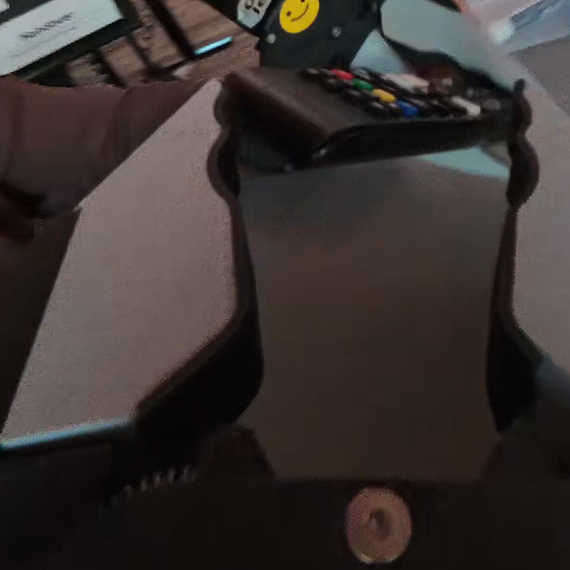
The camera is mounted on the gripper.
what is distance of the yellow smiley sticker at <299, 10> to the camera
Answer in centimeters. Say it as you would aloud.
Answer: twenty-eight centimetres
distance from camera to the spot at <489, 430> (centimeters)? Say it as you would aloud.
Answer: twenty-five centimetres
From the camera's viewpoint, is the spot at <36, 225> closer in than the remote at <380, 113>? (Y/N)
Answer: N
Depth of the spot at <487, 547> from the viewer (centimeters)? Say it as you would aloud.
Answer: five centimetres
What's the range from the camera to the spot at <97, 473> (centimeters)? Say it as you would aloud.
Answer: seven centimetres
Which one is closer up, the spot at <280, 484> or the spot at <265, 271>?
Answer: the spot at <280, 484>
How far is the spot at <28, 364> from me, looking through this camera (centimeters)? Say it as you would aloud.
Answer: eight centimetres
